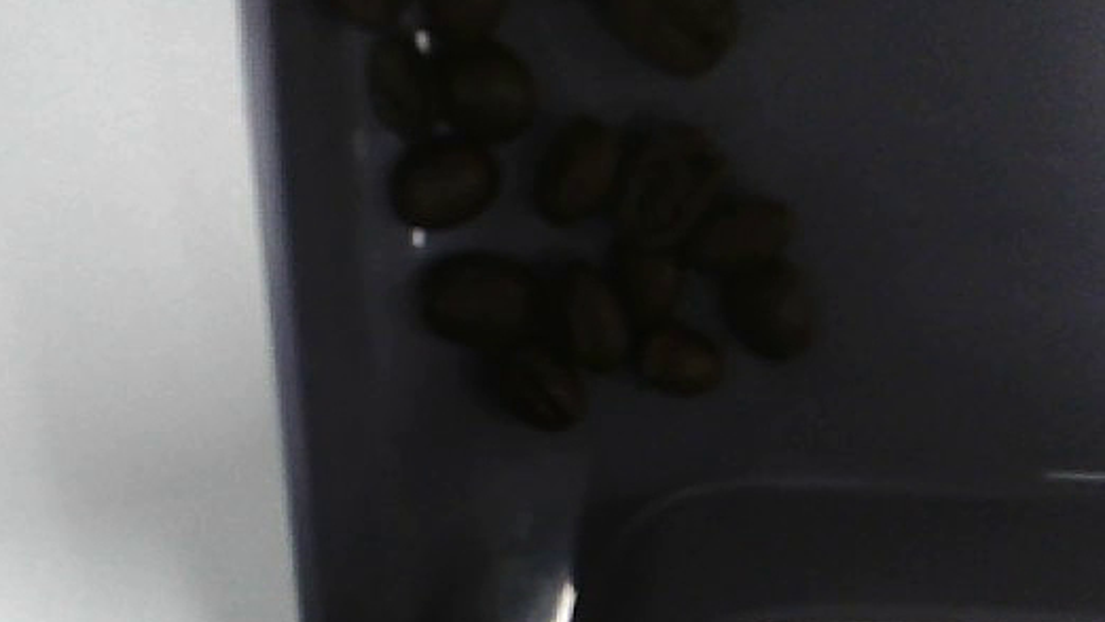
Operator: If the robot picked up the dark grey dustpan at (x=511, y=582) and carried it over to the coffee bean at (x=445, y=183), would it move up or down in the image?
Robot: up
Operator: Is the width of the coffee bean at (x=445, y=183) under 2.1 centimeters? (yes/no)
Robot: Yes
